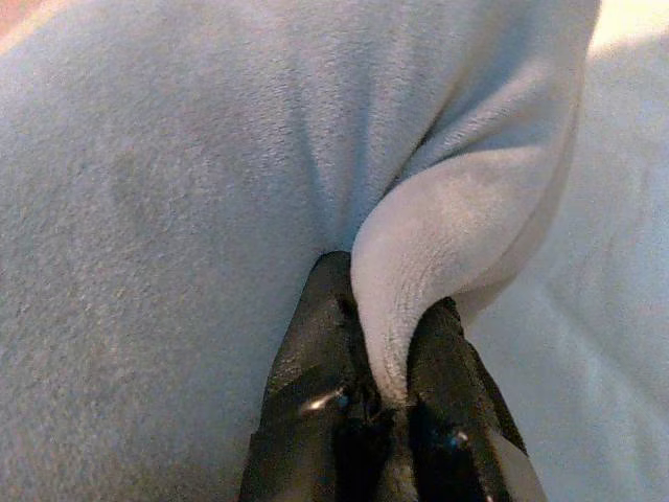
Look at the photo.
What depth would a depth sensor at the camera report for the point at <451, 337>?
6.4 cm
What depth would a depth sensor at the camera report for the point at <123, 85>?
7.6 cm
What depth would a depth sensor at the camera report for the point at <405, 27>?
8.5 cm
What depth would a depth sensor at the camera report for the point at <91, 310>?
6.4 cm
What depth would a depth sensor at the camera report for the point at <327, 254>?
8.4 cm
